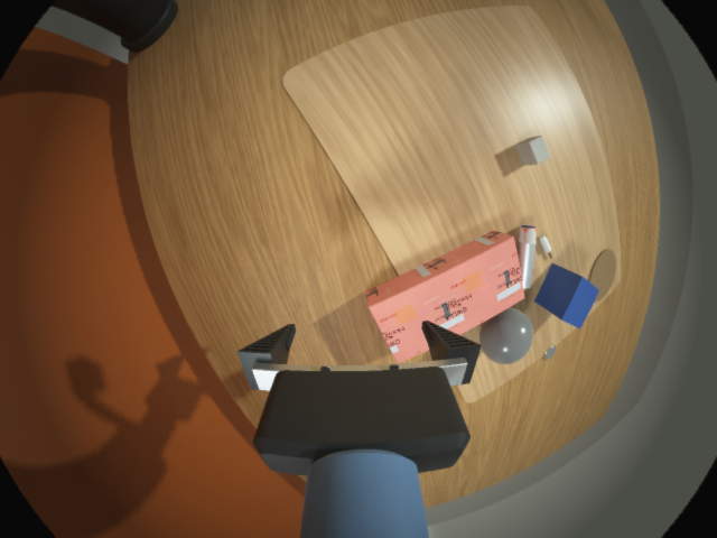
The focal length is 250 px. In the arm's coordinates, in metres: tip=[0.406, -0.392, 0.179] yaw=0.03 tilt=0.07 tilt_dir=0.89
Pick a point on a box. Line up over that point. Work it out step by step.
Box: at (448, 293)
Going straight down, the gripper lands at: (353, 284)
Offset right in the image ≈ 0.086 m
Offset up in the image ≈ 0.001 m
Image right, in the arm's axes = (cos(yaw), sin(yaw)) = (cos(0.03), sin(0.03)) = (1.000, 0.030)
Image up, in the arm's axes = (-sin(yaw), cos(yaw)) = (-0.030, 1.000)
Move = offset right × image right + offset up × image up = 0.086 × (1.000, 0.030) + 0.001 × (-0.030, 1.000) = (0.086, 0.004) m
New position = tip + move = (0.406, -0.392) + (0.086, 0.004) = (0.492, -0.388) m
Distance to move = √(0.086² + 0.004²) = 0.086 m
Lined up before moving (within 0.02 m)? 0.086 ≥ 0.02, so no
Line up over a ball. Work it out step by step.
Ball: at (506, 336)
Going straight down, the gripper lands at: (353, 284)
Offset right in the image ≈ 0.154 m
Offset up in the image ≈ -0.045 m
Image right, in the arm's axes = (cos(yaw), sin(yaw)) = (cos(0.03), sin(0.03)) = (1.000, 0.030)
Image up, in the arm's axes = (-sin(yaw), cos(yaw)) = (-0.030, 1.000)
Move = offset right × image right + offset up × image up = 0.154 × (1.000, 0.030) + (-0.045) × (-0.030, 1.000) = (0.155, -0.040) m
New position = tip + move = (0.406, -0.392) + (0.155, -0.040) = (0.561, -0.432) m
Distance to move = √(0.155² + (-0.040)²) = 0.160 m
Lined up before moving (within 0.02 m)? 0.160 ≥ 0.02, so no
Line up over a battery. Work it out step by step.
Battery: at (527, 252)
Going straight down, the gripper lands at: (353, 284)
Offset right in the image ≈ 0.191 m
Offset up in the image ≈ 0.033 m
Image right, in the arm's axes = (cos(yaw), sin(yaw)) = (cos(0.03), sin(0.03)) = (1.000, 0.030)
Image up, in the arm's axes = (-sin(yaw), cos(yaw)) = (-0.030, 1.000)
Move = offset right × image right + offset up × image up = 0.191 × (1.000, 0.030) + 0.033 × (-0.030, 1.000) = (0.190, 0.039) m
New position = tip + move = (0.406, -0.392) + (0.190, 0.039) = (0.596, -0.353) m
Distance to move = √(0.190² + 0.039²) = 0.194 m
Lined up before moving (within 0.02 m)? 0.194 ≥ 0.02, so no
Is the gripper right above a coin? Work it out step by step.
Coin: at (550, 352)
Going straight down, the gripper lands at: (353, 284)
Offset right in the image ≈ 0.311 m
Offset up in the image ≈ -0.134 m
Image right, in the arm's axes = (cos(yaw), sin(yaw)) = (cos(0.03), sin(0.03)) = (1.000, 0.030)
Image up, in the arm's axes = (-sin(yaw), cos(yaw)) = (-0.030, 1.000)
Move = offset right × image right + offset up × image up = 0.311 × (1.000, 0.030) + (-0.134) × (-0.030, 1.000) = (0.315, -0.125) m
New position = tip + move = (0.406, -0.392) + (0.315, -0.125) = (0.721, -0.517) m
Distance to move = √(0.315² + (-0.125)²) = 0.339 m
Lined up (within 0.02 m)? 0.339 ≥ 0.02, so no
